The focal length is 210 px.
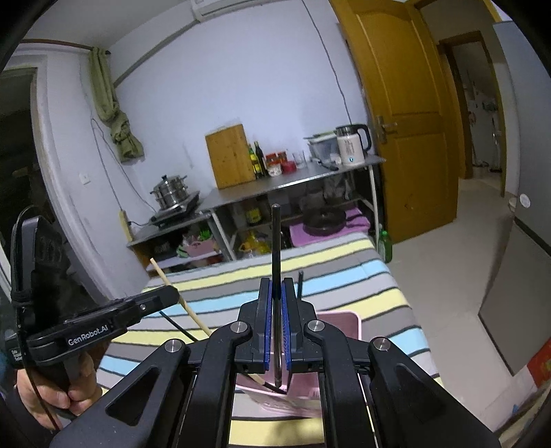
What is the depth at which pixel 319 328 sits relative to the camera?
0.074 metres

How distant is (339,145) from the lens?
1.136 meters

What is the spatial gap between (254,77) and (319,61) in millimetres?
517

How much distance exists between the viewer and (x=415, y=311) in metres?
0.940

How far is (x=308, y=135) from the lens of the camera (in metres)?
1.470

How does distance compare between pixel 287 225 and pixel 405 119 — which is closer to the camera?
pixel 405 119

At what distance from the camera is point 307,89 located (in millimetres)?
1310

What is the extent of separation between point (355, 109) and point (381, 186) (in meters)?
0.644

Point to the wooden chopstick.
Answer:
[161,273]

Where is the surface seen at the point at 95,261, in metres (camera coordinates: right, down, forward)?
(-1.162, 0.197, 1.011)

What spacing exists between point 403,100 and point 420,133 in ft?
0.873

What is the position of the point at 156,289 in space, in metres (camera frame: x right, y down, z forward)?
(-0.102, 0.051, 0.162)

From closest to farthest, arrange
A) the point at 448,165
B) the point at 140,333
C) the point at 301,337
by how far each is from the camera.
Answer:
the point at 301,337 < the point at 140,333 < the point at 448,165

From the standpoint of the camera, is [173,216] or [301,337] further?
[173,216]

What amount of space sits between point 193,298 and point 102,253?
1.042 meters

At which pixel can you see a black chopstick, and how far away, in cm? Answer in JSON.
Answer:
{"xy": [276, 241], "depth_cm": 12.1}

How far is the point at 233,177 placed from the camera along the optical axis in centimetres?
154.1

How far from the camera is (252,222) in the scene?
161.4 centimetres

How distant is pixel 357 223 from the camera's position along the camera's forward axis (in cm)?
130.0
